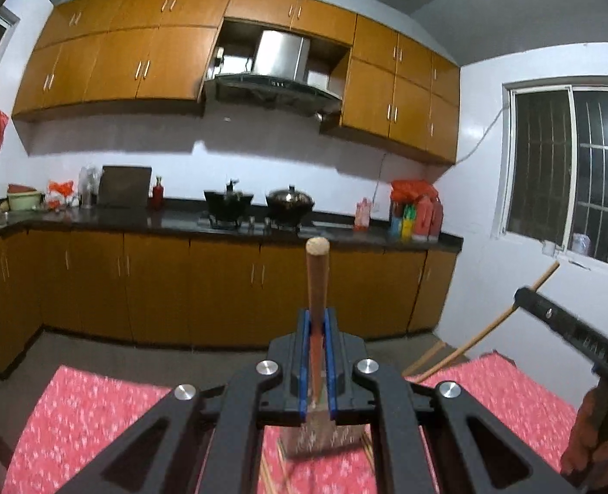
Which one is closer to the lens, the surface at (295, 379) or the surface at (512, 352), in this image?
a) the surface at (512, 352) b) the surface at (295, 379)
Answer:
b) the surface at (295, 379)
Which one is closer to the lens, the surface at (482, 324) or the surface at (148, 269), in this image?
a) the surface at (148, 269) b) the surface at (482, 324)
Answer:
a) the surface at (148, 269)
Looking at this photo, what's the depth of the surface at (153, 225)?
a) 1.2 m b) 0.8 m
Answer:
a) 1.2 m
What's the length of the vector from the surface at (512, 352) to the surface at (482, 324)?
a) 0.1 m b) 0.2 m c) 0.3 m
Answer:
c) 0.3 m
